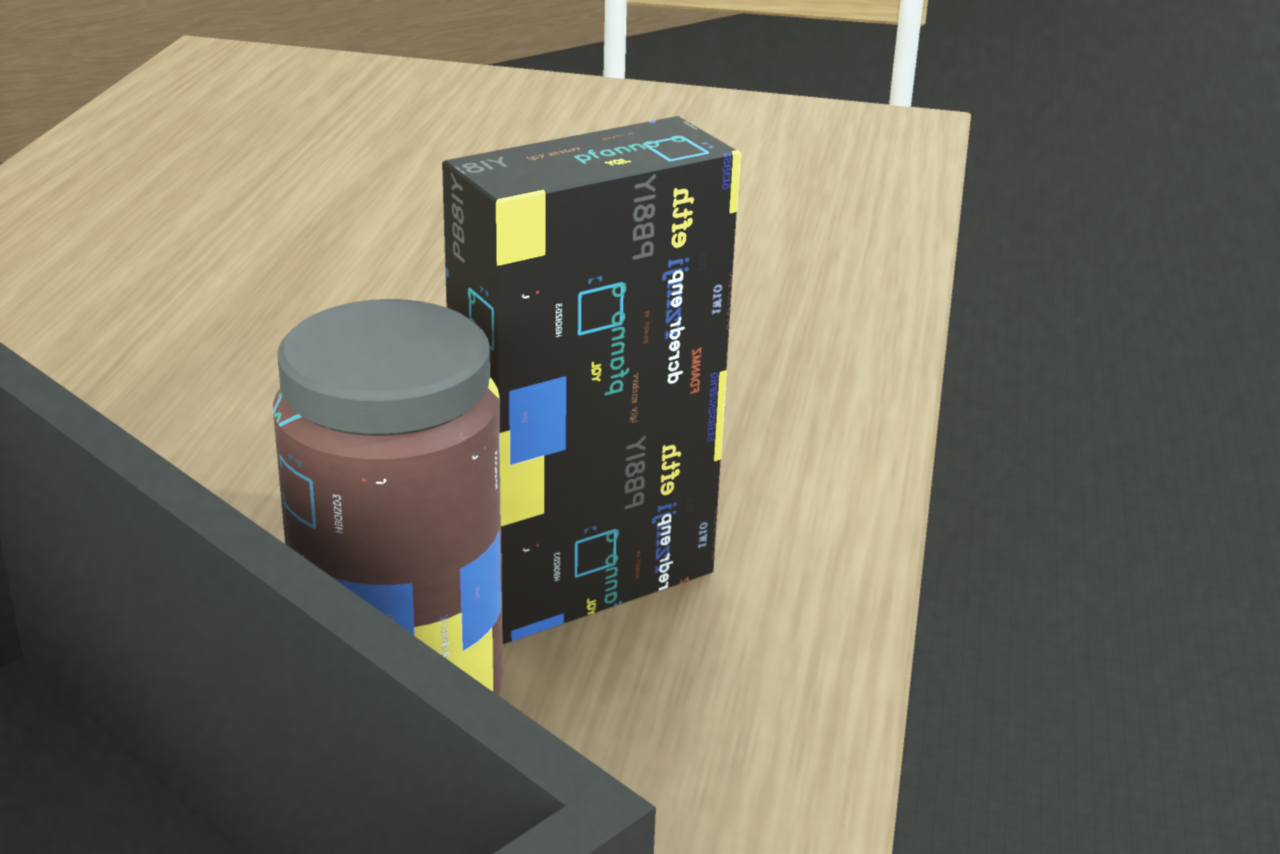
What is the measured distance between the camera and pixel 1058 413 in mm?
2619

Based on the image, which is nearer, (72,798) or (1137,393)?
(72,798)

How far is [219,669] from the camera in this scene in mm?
476

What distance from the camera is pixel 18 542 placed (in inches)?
21.82

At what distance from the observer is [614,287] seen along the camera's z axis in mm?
562

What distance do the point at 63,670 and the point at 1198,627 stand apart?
6.031 feet

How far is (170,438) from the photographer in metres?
0.724

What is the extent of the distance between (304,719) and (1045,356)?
245.6 centimetres

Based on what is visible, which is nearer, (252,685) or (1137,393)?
(252,685)

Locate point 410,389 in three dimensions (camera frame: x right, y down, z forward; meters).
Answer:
(-0.066, -0.011, 0.493)

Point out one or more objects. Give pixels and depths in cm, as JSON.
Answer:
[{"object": "box", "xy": [600, 355], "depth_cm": 57.2}]

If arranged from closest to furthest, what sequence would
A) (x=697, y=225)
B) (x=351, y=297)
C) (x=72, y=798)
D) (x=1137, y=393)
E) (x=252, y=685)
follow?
(x=252, y=685), (x=72, y=798), (x=697, y=225), (x=351, y=297), (x=1137, y=393)

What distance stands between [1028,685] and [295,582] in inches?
68.03

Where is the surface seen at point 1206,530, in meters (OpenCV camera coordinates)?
(0.781, 0.143, 2.353)

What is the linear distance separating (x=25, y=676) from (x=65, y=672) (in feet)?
0.084

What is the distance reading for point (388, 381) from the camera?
19.54 inches

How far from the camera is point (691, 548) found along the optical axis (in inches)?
25.14

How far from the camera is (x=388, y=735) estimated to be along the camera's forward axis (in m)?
0.417
